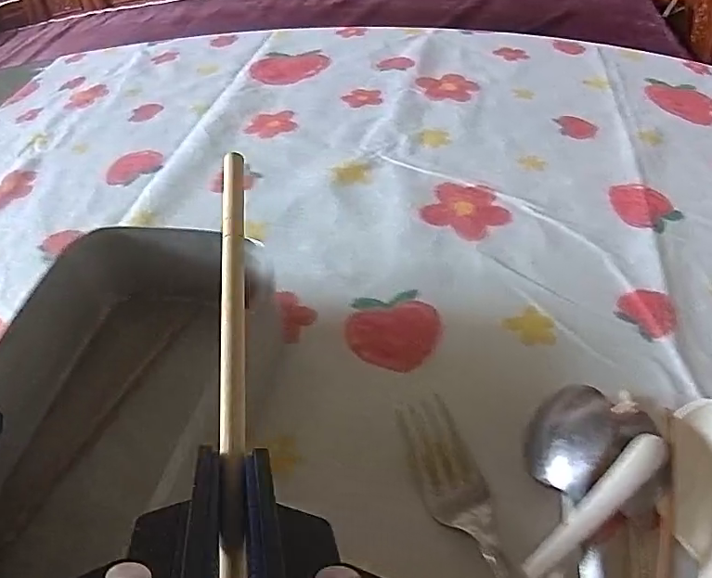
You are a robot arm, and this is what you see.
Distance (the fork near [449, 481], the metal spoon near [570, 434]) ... 5.5 cm
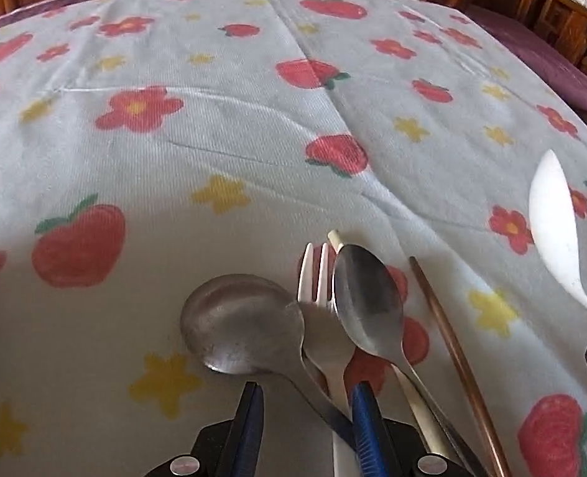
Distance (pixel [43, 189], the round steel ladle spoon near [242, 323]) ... 13.6 cm
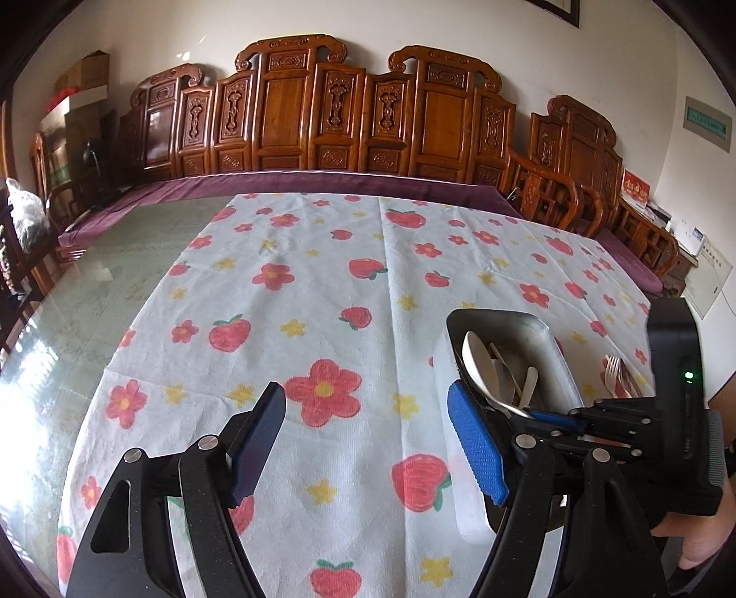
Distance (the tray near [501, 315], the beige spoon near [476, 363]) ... 8.9 cm
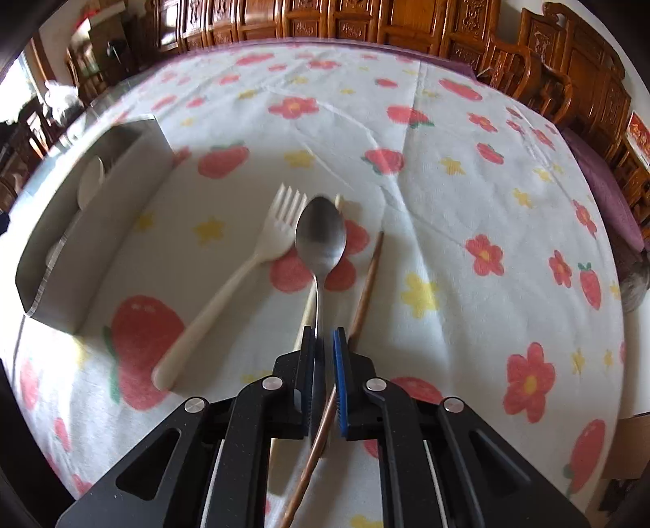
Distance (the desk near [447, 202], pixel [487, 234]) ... 4.0 cm
